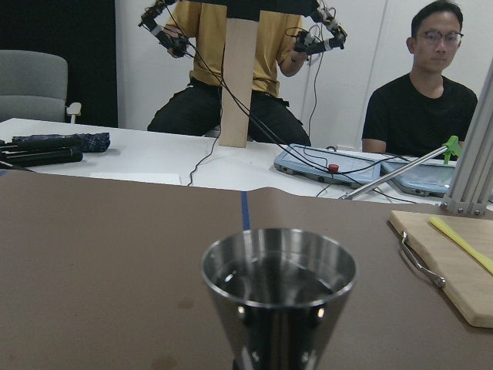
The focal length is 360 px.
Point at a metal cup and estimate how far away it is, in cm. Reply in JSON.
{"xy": [280, 283], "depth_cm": 13.6}
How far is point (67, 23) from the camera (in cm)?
205.1
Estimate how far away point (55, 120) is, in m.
2.072
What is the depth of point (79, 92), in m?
2.196
